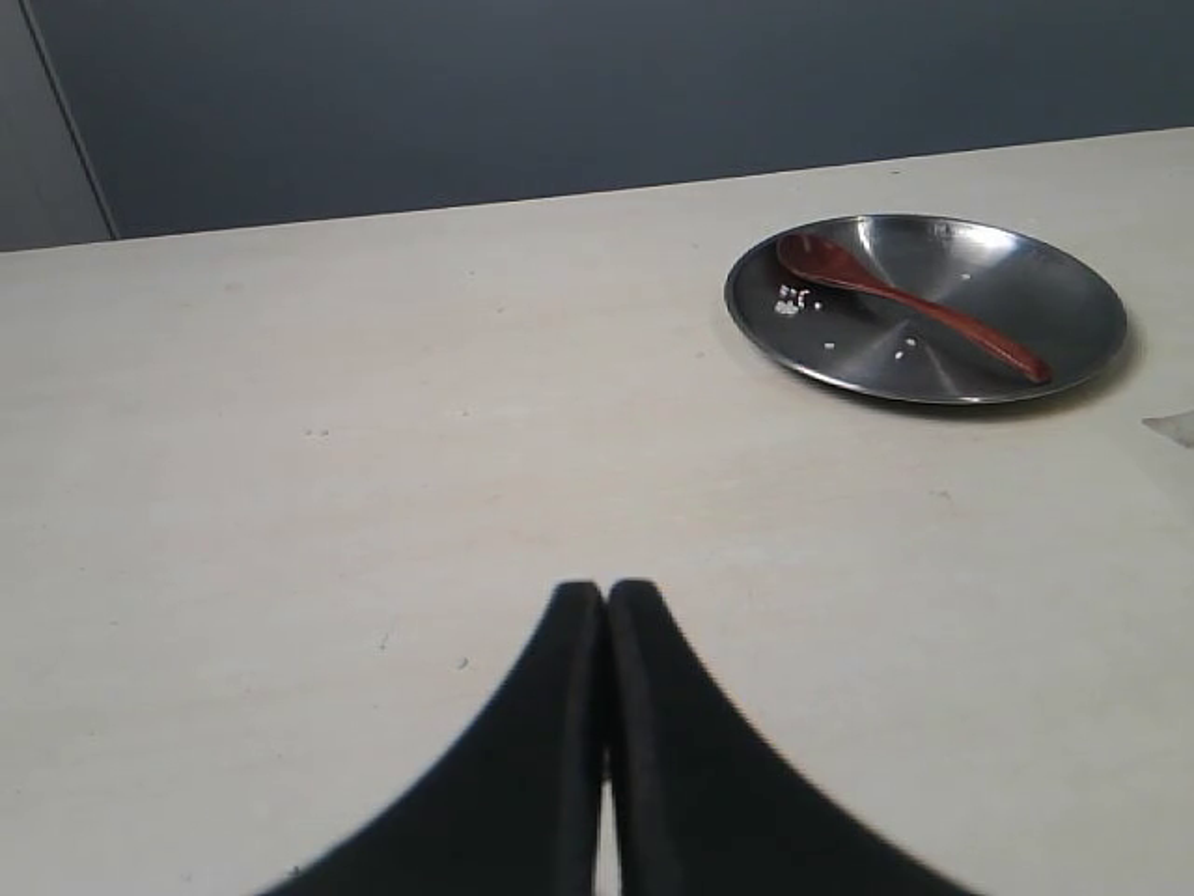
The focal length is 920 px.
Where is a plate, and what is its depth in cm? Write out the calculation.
Pixel: (1066, 297)
Opposite edges: (728, 311), (1125, 311)
Span in pixels = 1125 - 728 = 397 px
Actual span ≈ 19.6 cm
Distance = focal length * actual span / span in pixels = 920 * 19.6 / 397 = 45.4 cm
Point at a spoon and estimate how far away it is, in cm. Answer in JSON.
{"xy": [971, 331], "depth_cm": 45.5}
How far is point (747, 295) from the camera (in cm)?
50.5
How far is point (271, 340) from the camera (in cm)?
50.8
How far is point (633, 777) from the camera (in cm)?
7.5
